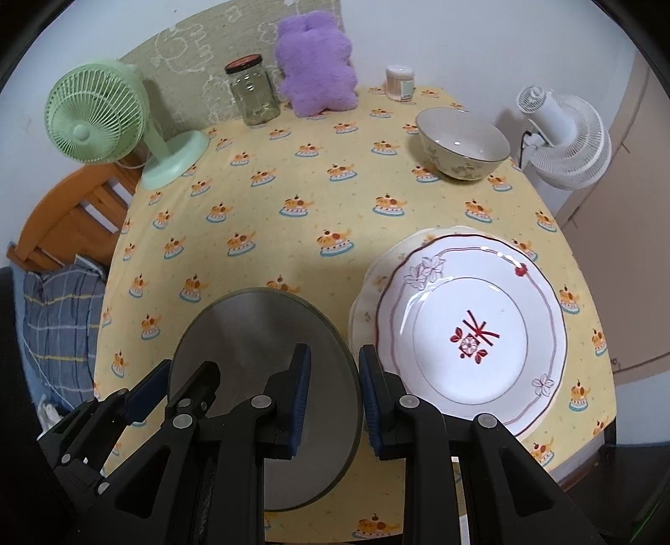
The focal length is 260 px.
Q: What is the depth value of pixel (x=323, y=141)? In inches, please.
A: 14.2
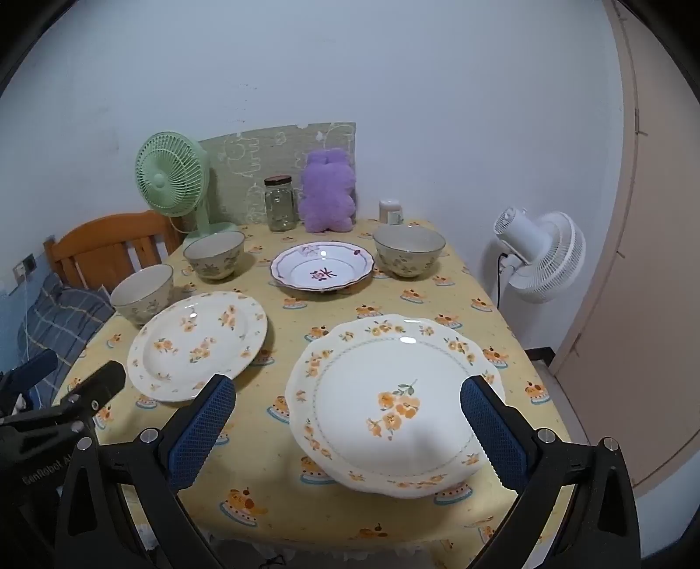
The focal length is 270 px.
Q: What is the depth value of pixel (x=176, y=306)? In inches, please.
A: 14.1
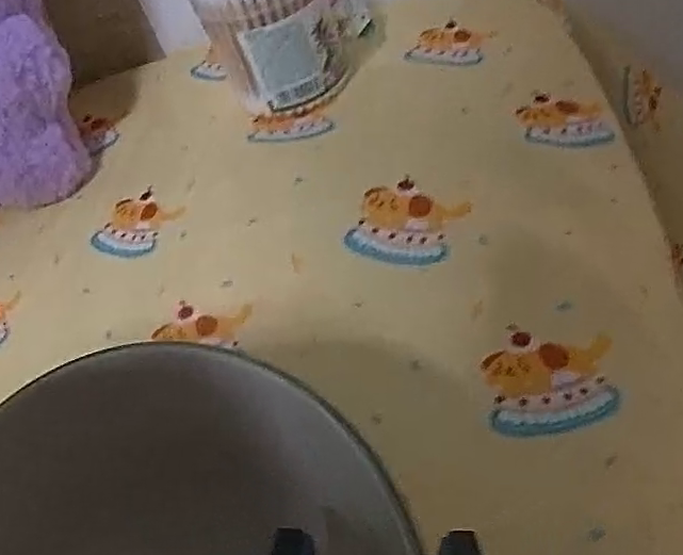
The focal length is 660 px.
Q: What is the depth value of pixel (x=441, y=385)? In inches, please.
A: 7.4
